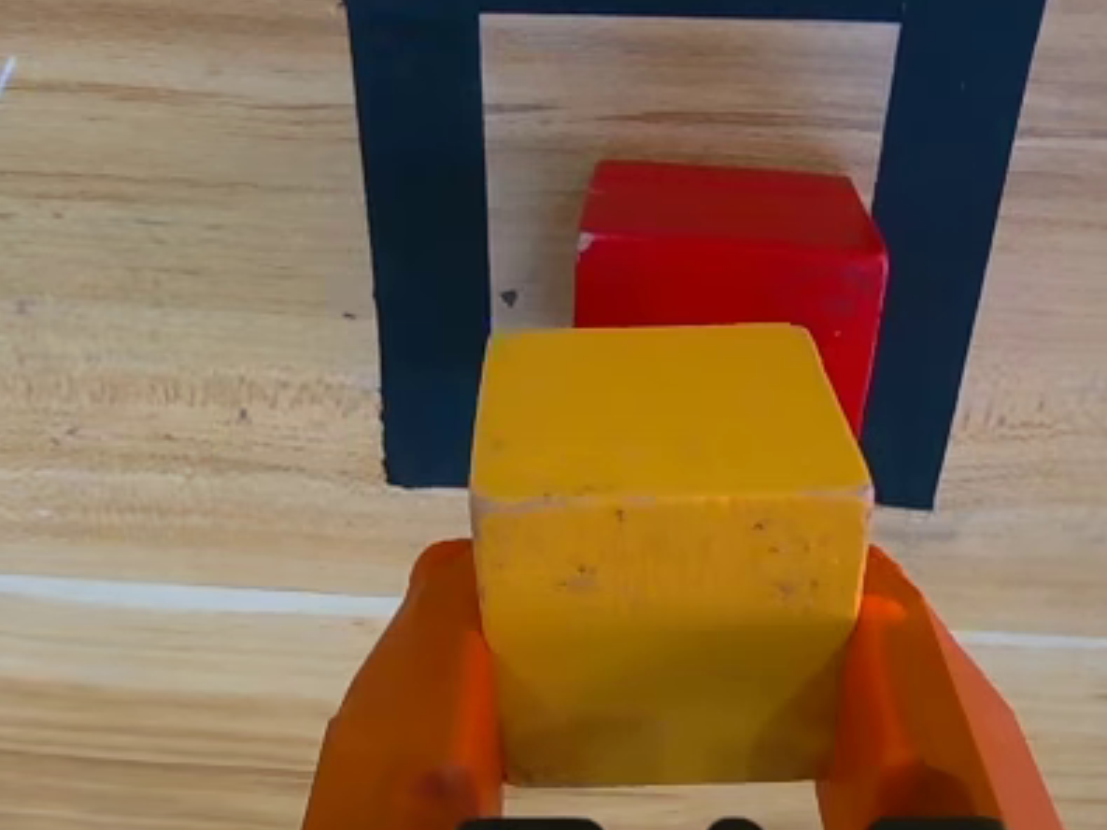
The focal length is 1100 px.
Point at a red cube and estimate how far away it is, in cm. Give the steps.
Position in the image: (730, 290)
Edge pixels: (575, 263), (885, 310)
Span in pixels = √((885 − 575)² + (310 − 263)²) = 314 px
Physical span ≈ 4.0 cm
Distance = focal length × physical span / span in pixels = 1100 × 4.0 / 314 = 14.0 cm
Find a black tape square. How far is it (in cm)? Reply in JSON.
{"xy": [421, 192], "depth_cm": 17.8}
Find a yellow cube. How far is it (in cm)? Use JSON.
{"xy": [668, 539], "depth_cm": 10.9}
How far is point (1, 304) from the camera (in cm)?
19.2
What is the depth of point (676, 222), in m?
0.145
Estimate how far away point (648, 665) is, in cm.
11.8
